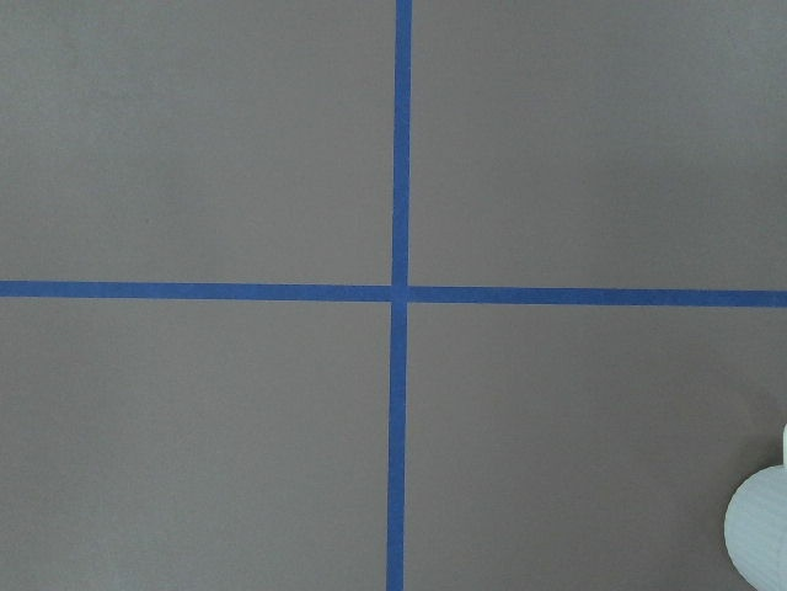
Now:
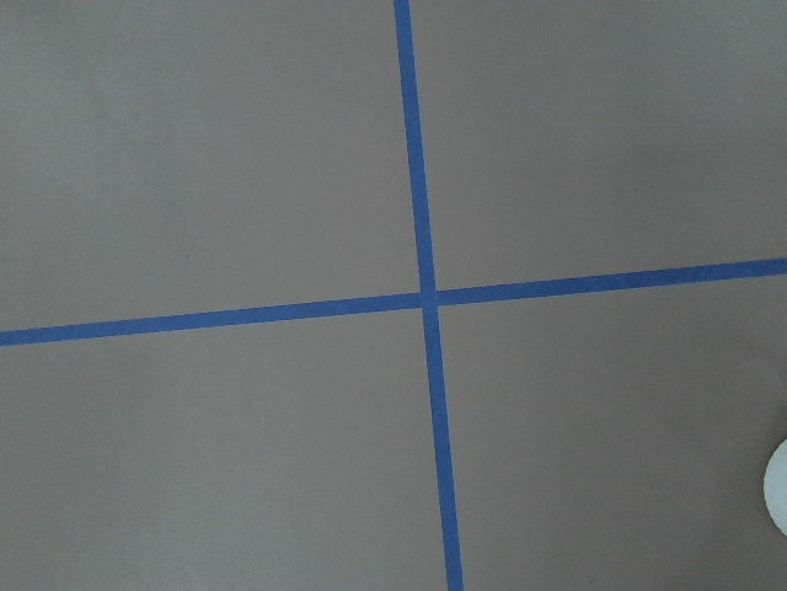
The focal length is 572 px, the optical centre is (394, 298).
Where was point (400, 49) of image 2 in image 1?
[397, 33]
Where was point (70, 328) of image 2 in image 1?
[10, 284]
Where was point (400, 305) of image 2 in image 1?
[368, 297]
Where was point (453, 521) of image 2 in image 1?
[399, 531]
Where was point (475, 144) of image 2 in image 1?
[464, 139]
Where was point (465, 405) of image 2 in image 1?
[425, 409]
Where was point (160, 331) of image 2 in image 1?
[108, 298]
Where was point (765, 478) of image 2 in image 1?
[727, 514]
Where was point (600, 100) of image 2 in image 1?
[596, 110]
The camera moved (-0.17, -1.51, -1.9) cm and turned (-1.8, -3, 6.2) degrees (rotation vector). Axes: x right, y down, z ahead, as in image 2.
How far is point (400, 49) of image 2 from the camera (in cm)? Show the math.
Same point in image 1: (397, 33)
Lens distortion: small
Corrected for the turn = (397, 33) rotated by (1.8, 3, -6.2) degrees = (397, 10)
Shift in y = 10 - 49 = -39 px
Pixels from centre = 10 - 298 = -288 px
Depth = (focal length * move down - pixels from centre * move ahead) / shift = (572 * (-1.51) - (-288) * (-1.9)) / (-39) = (-863.72 - 547.2) / (-39) = -1410.92 / (-39) = 36.2 cm
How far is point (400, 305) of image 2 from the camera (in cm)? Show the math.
Same point in image 1: (368, 297)
Lens distortion: small
Corrected for the turn = (368, 297) rotated by (1.8, 3, -6.2) degrees = (397, 280)
Shift in y = 280 - 305 = -25 px
Pixels from centre = 280 - 298 = -18 px
Depth = (focal length * move down - pixels from centre * move ahead) / shift = (572 * (-1.51) - (-18) * (-1.9)) / (-25) = (-863.72 - 34.2) / (-25) = -897.92 / (-25) = 35.9 cm
